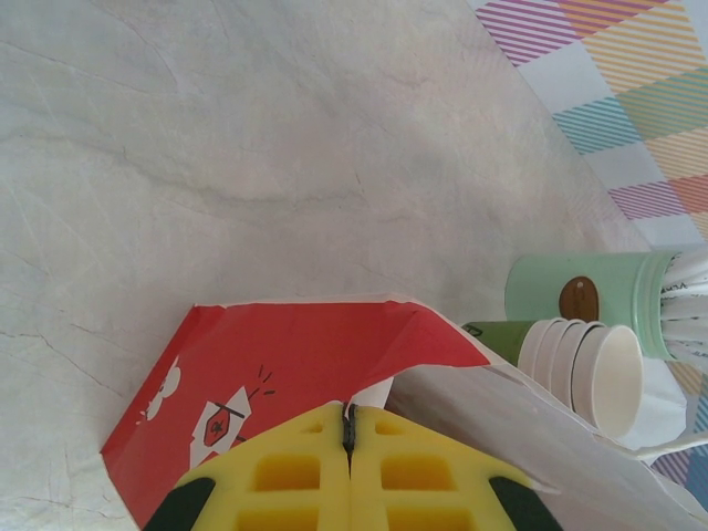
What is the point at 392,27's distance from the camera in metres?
0.407

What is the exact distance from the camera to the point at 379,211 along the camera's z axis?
1.303 feet

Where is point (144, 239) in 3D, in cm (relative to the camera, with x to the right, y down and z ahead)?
(-13.3, -1.8, 28.3)

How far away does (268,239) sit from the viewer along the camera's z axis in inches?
13.12

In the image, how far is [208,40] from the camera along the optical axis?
308 mm

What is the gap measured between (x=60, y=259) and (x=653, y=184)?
0.703 metres

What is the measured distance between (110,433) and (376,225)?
0.847 feet

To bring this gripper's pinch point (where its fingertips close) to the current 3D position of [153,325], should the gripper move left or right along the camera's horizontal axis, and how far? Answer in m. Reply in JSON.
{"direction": "left", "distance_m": 0.129}

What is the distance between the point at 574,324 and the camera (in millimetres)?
352

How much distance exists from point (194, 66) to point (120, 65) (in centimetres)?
4.8

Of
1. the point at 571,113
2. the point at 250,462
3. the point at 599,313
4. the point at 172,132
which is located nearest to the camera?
the point at 250,462

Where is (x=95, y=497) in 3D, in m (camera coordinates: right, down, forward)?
(-0.155, 0.142, 0.265)

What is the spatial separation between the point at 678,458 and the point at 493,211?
51.5 centimetres

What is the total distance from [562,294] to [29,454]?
18.11 inches

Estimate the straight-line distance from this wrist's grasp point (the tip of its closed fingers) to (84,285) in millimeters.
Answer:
235

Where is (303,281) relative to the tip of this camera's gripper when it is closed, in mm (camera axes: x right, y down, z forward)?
(-36, -23, 259)

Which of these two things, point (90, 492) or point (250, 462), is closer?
point (250, 462)

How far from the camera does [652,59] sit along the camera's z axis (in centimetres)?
44.6

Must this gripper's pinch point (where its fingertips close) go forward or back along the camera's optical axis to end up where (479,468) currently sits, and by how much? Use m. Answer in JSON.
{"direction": "back", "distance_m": 0.027}

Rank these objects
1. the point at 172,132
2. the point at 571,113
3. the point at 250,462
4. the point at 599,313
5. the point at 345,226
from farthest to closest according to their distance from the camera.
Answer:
1. the point at 571,113
2. the point at 599,313
3. the point at 345,226
4. the point at 172,132
5. the point at 250,462

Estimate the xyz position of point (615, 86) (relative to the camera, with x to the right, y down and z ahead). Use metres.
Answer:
(0.305, -0.205, 0.489)

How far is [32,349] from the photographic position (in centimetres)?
24.8

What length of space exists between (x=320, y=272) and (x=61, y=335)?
0.604 feet

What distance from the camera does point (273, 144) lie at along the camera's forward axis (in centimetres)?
33.7

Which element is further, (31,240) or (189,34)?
(189,34)

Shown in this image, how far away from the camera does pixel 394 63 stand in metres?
0.409

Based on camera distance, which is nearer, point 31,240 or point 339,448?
point 339,448
